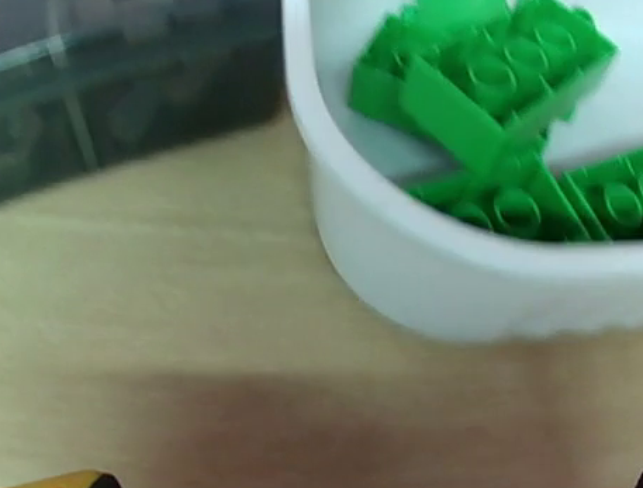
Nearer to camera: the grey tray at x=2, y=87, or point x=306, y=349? Between point x=306, y=349 and the grey tray at x=2, y=87, the nearer to the camera turns out to be the grey tray at x=2, y=87.
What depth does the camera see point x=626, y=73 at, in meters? Seen from the camera, point x=626, y=73 lies at a depth of 0.222 m.
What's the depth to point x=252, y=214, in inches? The distance from the camera to point x=252, y=214 is 6.8 in.
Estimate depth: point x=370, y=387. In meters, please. Measured from the camera, point x=370, y=387 is 0.150 m away.
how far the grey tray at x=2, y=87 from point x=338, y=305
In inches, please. The estimated distance from point x=338, y=305 to the grey tray at x=2, y=87 is 4.2 in.
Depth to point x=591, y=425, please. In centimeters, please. The camera is separated from point x=591, y=425 by 14.8 cm.
